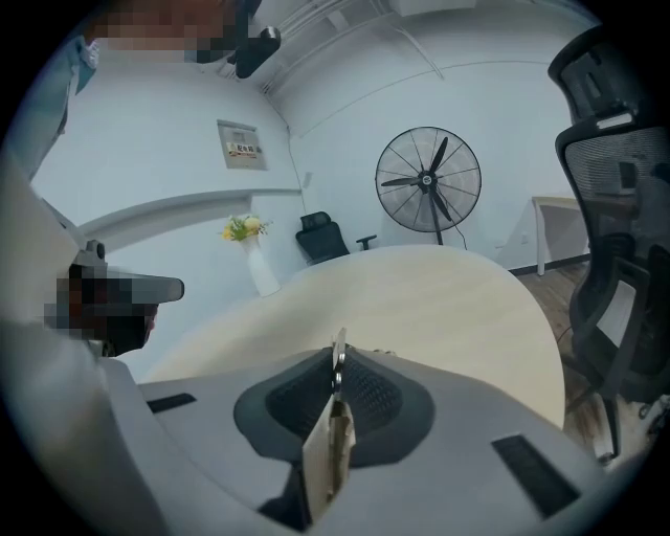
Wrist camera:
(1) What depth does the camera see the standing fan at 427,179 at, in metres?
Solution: About 0.948 m.
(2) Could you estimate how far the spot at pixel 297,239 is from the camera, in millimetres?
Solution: About 1589 mm.
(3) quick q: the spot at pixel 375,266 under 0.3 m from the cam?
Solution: No.
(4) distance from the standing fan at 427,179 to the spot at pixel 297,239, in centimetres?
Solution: About 127.8 cm.
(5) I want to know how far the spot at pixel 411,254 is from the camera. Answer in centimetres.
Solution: About 49.7 cm.
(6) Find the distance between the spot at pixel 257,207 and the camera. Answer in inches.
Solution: About 50.8 in.
